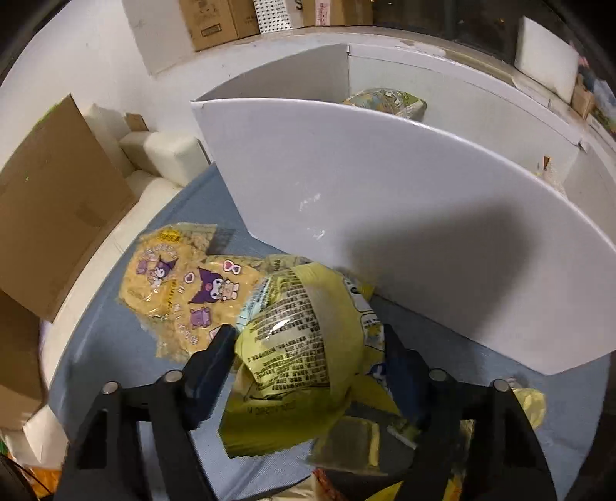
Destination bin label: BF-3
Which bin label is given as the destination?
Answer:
The destination bin label is BF-3.
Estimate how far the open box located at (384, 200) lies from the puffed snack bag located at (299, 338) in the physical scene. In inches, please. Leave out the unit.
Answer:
2.3
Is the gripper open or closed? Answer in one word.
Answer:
Closed
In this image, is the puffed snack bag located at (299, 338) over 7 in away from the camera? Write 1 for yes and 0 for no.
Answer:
0
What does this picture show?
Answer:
A black robot gripper holds a crinkled yellow-green package above a blue-grey surface with other packages, next to a white open-topped container.
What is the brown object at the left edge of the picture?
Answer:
A cardboard box
